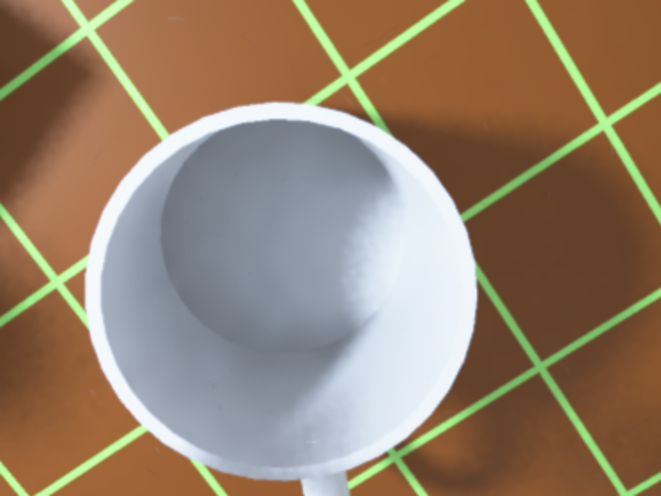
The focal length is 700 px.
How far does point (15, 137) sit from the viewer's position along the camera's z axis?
0.681 feet

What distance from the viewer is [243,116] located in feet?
0.450

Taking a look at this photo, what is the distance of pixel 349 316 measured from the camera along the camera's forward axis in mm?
221

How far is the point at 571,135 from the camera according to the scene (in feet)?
0.716

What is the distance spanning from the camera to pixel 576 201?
222mm

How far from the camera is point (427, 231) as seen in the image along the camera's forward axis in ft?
0.578

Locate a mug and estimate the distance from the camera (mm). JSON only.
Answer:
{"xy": [282, 298], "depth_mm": 219}

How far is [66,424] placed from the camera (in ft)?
0.746
